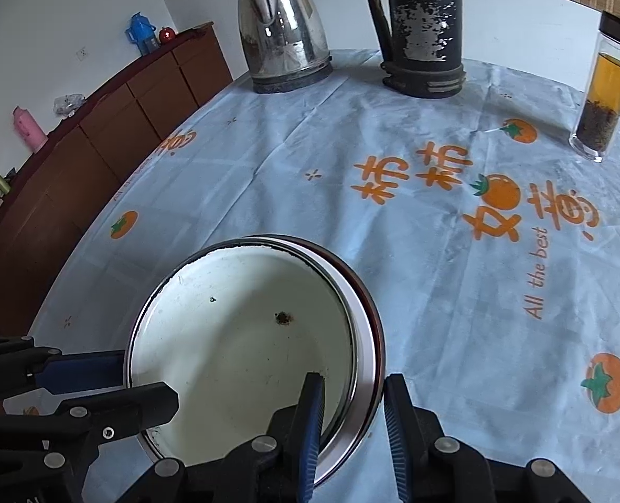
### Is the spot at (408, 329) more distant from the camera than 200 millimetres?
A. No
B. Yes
B.

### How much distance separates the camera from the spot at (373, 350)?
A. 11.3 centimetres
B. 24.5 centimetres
A.

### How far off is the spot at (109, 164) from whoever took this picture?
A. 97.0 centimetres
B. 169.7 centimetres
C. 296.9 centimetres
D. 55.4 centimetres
B.

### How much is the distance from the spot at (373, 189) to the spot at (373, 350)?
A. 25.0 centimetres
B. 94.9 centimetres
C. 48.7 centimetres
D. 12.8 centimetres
A.

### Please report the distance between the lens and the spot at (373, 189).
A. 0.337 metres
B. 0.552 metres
A.

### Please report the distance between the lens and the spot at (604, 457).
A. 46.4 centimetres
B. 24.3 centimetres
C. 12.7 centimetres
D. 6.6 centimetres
C.

